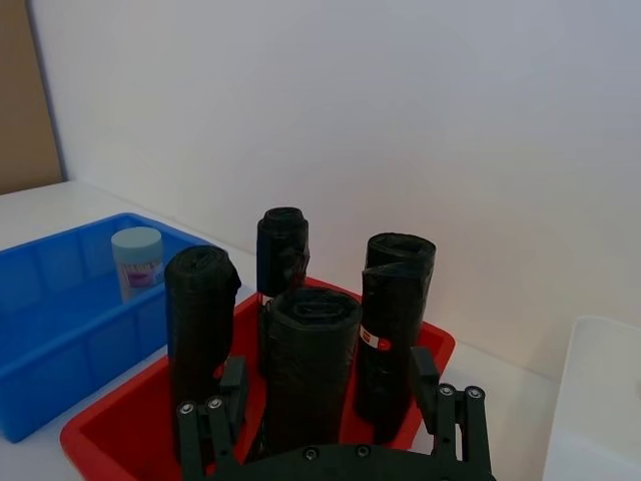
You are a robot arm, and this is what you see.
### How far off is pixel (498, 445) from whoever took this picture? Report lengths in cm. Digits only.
32.4

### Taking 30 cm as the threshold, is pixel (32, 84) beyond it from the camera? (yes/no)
yes

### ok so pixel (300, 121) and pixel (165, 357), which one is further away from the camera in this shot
pixel (300, 121)

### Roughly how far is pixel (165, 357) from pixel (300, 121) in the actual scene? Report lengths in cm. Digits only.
29.1

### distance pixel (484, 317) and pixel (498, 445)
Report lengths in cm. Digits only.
13.0

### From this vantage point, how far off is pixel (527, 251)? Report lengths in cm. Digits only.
36.9

